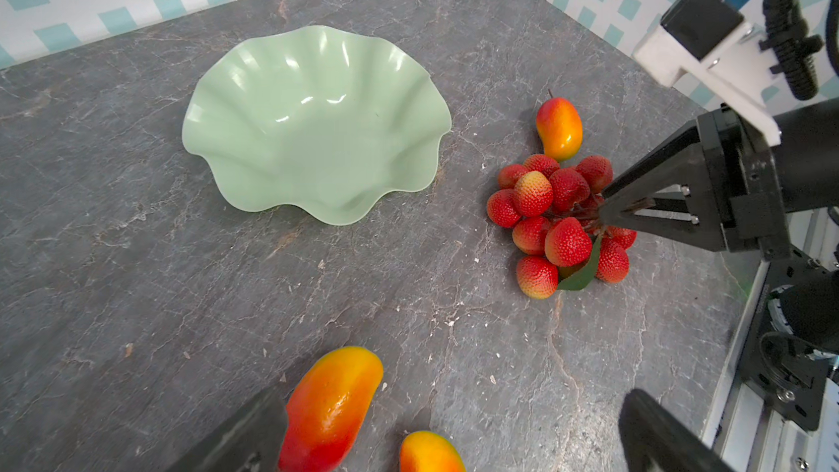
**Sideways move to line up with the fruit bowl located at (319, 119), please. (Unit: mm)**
144 mm left

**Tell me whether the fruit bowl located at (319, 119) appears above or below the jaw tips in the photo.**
above

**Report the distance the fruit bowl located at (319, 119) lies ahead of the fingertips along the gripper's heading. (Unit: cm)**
about 32.3 cm

